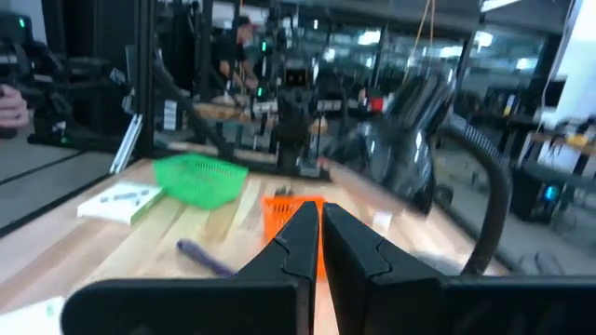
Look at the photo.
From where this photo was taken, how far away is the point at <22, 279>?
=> Roughly 324 mm.
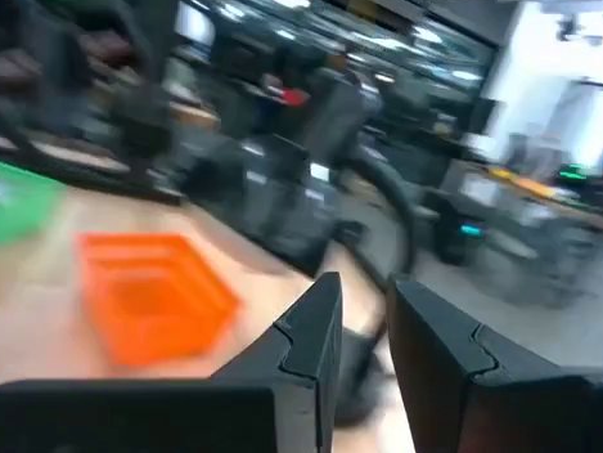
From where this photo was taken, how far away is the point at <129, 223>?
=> Roughly 596 mm.
